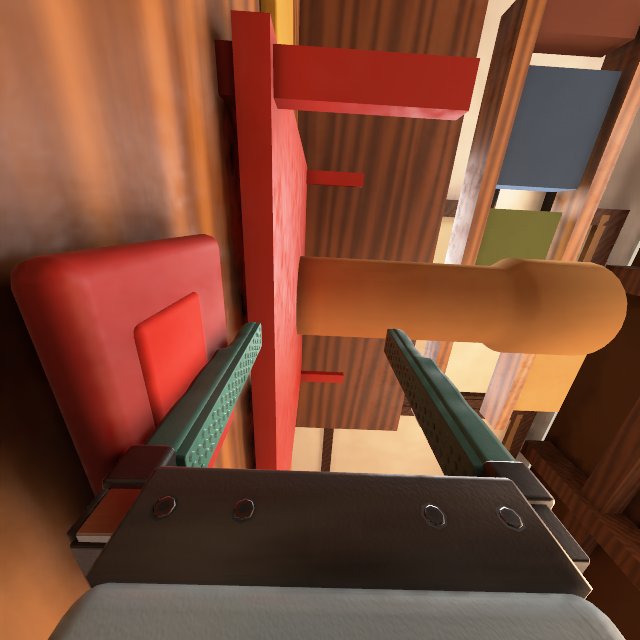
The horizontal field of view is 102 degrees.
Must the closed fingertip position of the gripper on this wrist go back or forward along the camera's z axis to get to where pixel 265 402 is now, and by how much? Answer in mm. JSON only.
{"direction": "forward", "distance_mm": 109}

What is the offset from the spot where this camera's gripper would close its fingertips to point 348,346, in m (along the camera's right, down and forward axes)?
(0.112, 0.095, 0.859)

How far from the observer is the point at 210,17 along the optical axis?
16.8 centimetres

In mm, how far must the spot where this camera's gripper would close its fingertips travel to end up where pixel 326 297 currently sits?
345

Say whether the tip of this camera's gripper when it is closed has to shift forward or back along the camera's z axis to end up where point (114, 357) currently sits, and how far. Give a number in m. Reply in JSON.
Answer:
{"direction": "back", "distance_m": 0.103}

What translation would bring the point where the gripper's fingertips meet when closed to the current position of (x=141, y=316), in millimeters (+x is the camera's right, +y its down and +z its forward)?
(-54, -12, -94)

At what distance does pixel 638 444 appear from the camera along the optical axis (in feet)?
4.23

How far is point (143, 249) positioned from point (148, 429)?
0.06 metres

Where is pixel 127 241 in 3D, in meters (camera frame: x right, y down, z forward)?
(-0.079, -0.032, 0.105)

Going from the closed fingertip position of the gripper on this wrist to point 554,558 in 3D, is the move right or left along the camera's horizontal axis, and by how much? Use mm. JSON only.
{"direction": "right", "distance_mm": 38}

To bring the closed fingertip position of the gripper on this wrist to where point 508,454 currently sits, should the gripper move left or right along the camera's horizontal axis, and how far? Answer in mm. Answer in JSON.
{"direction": "right", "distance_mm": 54}

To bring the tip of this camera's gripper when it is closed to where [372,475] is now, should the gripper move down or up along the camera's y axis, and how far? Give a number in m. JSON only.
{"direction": "down", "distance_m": 0.024}

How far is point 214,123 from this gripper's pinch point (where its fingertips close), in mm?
170

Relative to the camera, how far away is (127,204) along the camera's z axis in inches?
4.08

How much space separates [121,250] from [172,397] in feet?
0.16

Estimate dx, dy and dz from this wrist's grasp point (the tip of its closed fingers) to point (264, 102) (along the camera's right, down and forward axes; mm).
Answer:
(-42, -164, 13)

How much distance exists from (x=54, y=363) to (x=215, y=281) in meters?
0.08

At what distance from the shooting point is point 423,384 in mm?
109

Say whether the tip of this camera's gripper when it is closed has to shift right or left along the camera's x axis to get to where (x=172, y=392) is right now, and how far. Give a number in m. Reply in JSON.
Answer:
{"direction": "left", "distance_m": 0.054}

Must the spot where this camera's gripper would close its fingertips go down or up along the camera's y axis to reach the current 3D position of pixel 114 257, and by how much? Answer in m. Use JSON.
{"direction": "up", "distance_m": 0.027}
